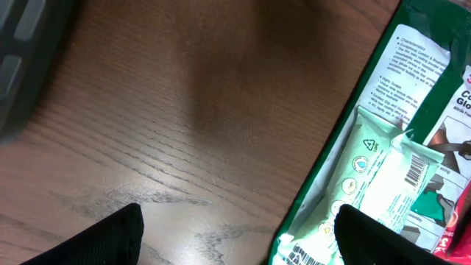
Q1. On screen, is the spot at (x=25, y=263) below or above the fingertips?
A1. Below

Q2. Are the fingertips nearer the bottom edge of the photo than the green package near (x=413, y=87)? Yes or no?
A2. Yes

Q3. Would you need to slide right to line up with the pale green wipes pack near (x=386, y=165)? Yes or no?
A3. Yes

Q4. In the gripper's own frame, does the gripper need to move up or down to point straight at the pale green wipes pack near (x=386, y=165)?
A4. down

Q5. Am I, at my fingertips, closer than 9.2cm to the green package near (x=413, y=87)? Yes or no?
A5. No

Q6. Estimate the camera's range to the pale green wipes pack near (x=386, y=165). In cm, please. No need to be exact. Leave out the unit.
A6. 18

